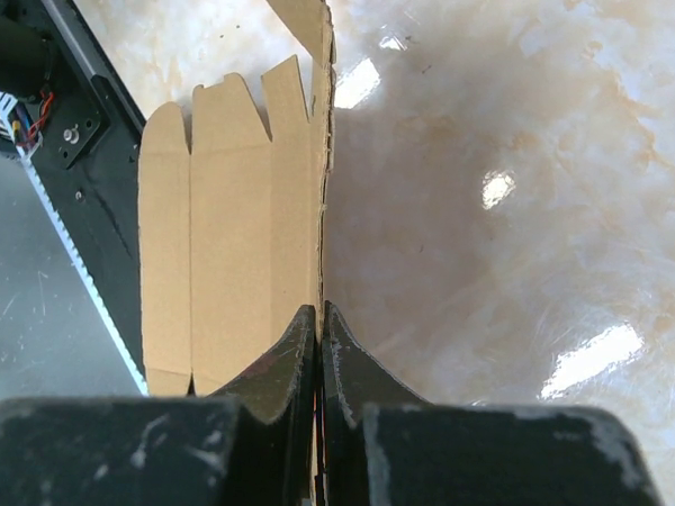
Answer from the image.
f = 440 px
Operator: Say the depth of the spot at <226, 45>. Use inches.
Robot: 13.0in.
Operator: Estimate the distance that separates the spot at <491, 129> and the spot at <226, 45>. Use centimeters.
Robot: 20.6cm.
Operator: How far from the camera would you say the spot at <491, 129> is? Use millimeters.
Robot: 257mm.
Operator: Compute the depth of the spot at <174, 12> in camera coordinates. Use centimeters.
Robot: 34.7cm.
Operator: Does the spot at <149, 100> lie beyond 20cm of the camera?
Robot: Yes.
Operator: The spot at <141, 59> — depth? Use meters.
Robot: 0.364m.
